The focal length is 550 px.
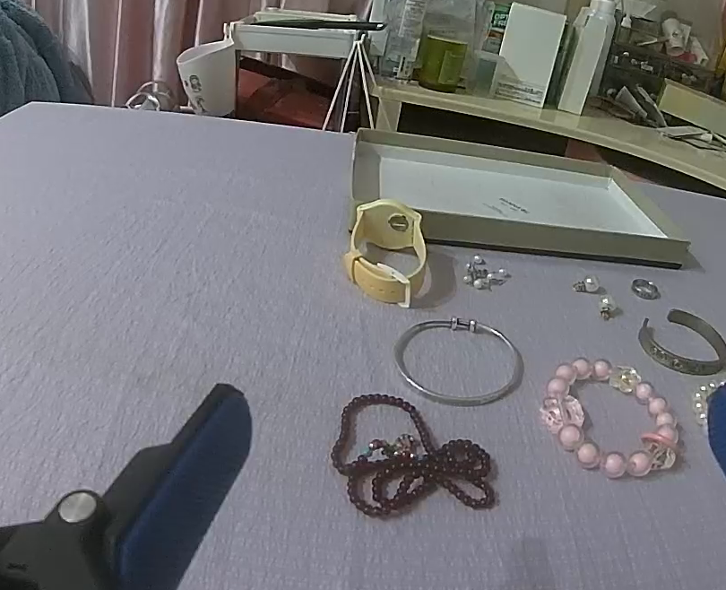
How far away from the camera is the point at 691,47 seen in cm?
106.2

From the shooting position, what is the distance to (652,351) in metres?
0.32

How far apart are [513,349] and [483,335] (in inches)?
0.80

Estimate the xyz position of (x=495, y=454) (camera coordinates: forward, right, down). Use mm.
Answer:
(250, 60, 77)

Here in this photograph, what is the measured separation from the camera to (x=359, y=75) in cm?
84.1

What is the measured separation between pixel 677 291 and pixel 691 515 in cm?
23.7

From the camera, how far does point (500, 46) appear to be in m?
0.94

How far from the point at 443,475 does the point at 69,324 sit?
22.2cm

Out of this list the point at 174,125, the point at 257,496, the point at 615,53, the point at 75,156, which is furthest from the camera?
the point at 615,53

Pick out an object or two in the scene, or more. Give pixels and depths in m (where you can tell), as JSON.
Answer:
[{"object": "shallow grey tray", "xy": [654, 239], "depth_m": 0.415}, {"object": "pink bead bracelet", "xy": [610, 427]}, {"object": "thin silver bangle", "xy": [458, 363]}, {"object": "dark red bead necklace", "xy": [414, 458]}, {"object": "yellow watch", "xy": [387, 256]}, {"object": "lilac-covered table", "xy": [36, 298], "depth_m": 0.304}]

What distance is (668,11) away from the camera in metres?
1.04

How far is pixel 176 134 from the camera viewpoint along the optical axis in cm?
56.5

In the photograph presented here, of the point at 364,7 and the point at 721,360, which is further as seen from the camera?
the point at 364,7

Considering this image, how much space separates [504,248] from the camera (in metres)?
0.42

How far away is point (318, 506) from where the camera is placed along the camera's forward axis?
21.9 cm

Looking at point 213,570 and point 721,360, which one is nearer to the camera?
point 213,570

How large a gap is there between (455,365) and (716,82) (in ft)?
4.28

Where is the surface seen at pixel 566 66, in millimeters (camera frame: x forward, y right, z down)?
(949, 384, -443)
